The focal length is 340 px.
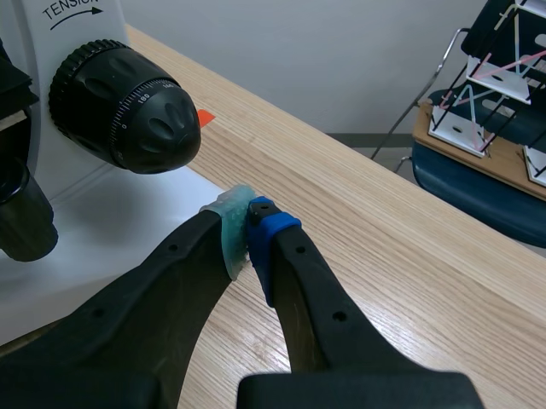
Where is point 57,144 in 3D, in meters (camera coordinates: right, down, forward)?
(-0.115, -0.030, 0.171)

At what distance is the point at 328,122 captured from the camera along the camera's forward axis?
1339 mm

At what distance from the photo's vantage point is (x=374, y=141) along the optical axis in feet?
4.813

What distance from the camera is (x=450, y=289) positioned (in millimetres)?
292

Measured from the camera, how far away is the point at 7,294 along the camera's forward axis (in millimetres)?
170

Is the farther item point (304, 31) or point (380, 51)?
point (380, 51)

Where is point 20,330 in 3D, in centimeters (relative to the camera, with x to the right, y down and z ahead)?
(-14.8, 7.3, 18.8)

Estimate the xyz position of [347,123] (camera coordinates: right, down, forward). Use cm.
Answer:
(28.1, -32.1, 136.0)

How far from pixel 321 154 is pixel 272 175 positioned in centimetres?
6.7

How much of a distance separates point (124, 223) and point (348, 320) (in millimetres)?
180

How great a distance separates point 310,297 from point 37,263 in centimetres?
17.3

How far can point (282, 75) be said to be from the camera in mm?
1126

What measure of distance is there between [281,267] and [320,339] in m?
0.033

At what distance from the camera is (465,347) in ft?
0.859

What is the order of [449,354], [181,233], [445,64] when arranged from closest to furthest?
[181,233], [449,354], [445,64]

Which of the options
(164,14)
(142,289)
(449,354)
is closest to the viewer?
(142,289)

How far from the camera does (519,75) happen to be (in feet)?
2.877

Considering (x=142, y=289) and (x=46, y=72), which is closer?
(x=142, y=289)

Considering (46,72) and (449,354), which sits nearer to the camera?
(46,72)

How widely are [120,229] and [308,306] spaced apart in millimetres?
170

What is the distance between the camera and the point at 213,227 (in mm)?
103

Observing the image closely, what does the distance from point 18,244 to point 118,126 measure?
0.067 m

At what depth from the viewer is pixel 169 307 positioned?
0.082 metres
